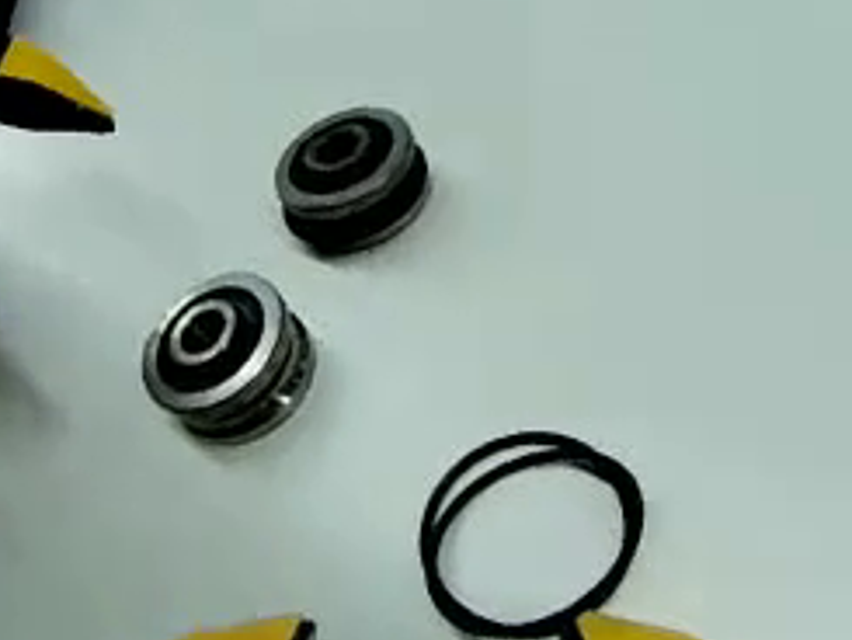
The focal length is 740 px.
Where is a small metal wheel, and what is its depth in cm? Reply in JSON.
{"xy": [227, 363], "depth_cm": 16.5}
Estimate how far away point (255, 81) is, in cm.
28.2
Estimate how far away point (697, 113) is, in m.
0.197
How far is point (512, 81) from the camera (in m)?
0.230
